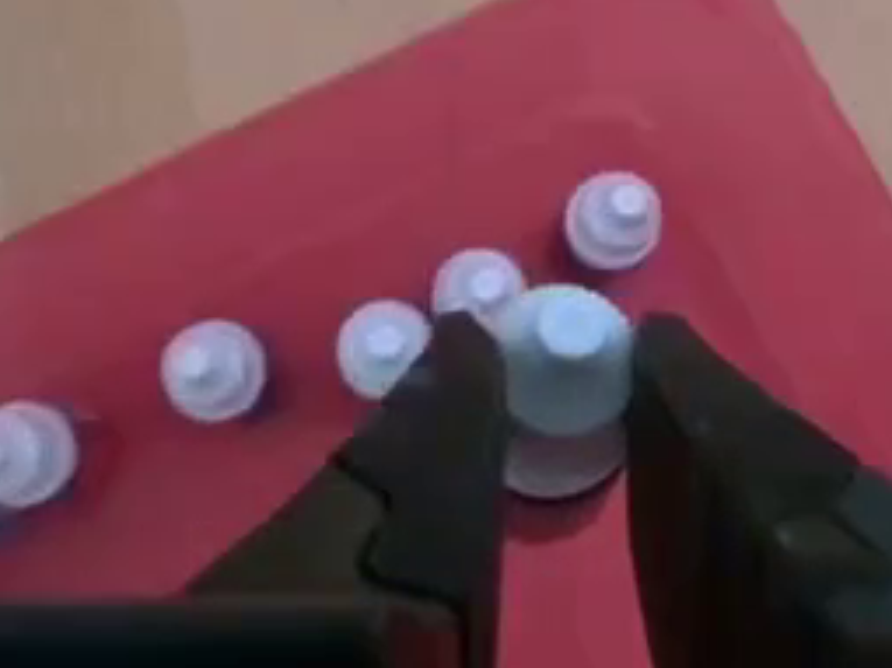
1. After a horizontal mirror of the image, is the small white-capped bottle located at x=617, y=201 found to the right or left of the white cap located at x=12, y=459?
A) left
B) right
A
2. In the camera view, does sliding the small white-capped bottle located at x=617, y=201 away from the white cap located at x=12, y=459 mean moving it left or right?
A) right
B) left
A
